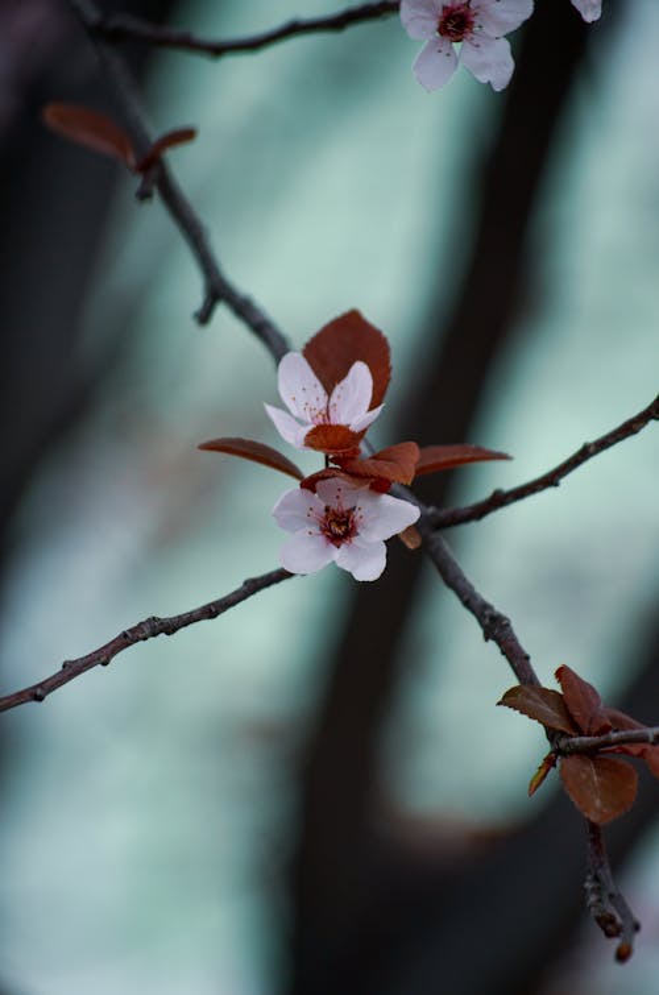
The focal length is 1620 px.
* **physical length of the branching twig at 608,896 (inches):** 0.9
* **the branching twig at 608,896 span across (inches):** 0.2
* **the branching twig at 608,896 observed depth (inches):** 9.9
* **Euclidean distance the branching twig at 608,896 to the reddish brown leaf at 253,454 (inches):** 3.8
